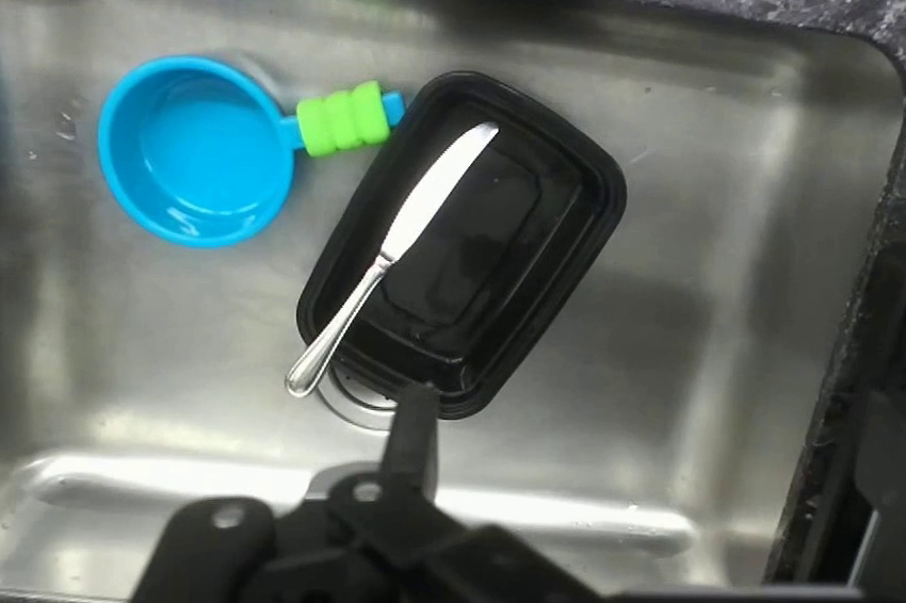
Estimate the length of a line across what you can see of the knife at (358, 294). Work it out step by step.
Physical size ≈ 22.9 cm
Edge pixels: (289, 392), (481, 123)
Apparent size = √((481 - 289)² + (392 - 123)²) = 330 px
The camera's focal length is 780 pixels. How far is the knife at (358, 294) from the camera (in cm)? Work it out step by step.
Distance = focal length × physical size / apparent size = 780 × 22.9 / 330 = 54.1 cm
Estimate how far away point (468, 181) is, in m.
0.542
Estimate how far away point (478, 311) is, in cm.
57.6
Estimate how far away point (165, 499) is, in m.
0.597
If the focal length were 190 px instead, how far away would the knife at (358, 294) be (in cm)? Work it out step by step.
Distance = focal length × physical size / apparent size = 190 × 22.9 / 330 = 13.2 cm
